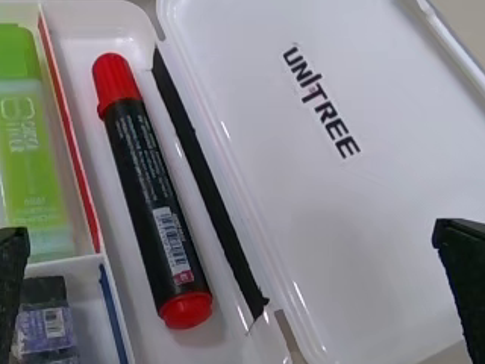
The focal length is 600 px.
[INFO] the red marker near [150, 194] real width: 0.018 metres
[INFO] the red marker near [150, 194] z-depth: 0.221 metres
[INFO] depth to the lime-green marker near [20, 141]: 0.227 metres
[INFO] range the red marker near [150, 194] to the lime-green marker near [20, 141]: 0.054 metres
